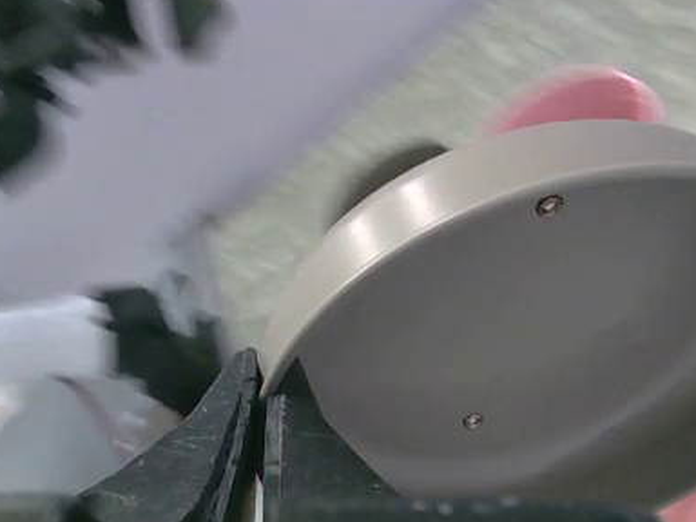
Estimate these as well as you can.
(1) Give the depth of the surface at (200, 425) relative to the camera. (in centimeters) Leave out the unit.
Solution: 9.9
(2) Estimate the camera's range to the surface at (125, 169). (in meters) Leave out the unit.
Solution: 0.877
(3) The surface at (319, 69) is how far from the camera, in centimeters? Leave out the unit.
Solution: 86.9
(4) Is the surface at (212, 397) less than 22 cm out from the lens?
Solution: Yes
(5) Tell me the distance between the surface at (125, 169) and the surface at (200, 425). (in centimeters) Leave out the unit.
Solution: 83.0
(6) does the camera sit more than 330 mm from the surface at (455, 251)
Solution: No
